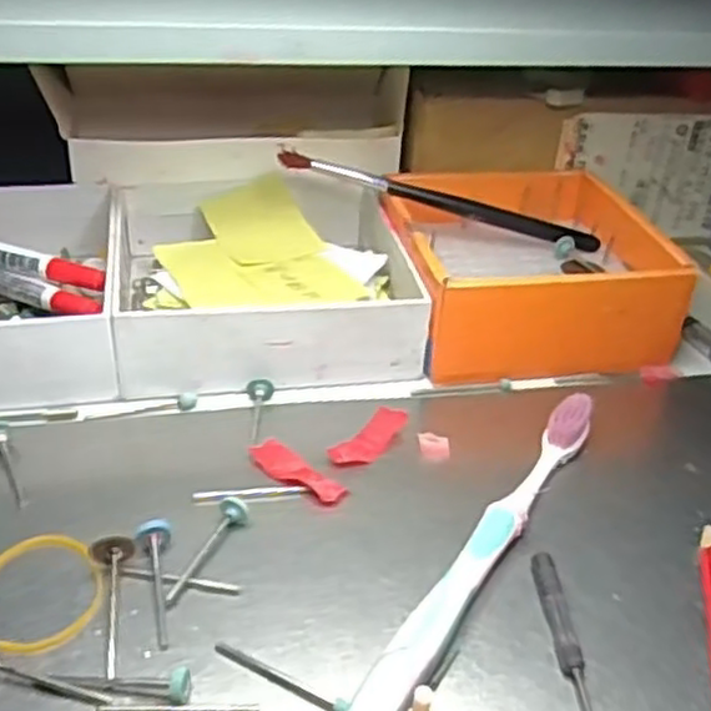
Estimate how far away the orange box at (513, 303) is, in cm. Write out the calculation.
Opposite edges: (418, 275), (697, 275)
Actual size ≈ 13.7 cm
Size in pixels = 697 − 418 = 279 px
Focal length ≈ 850 px
Distance from the camera = focal length × actual size / size in pixels = 850 × 13.7 / 279 = 41.7 cm
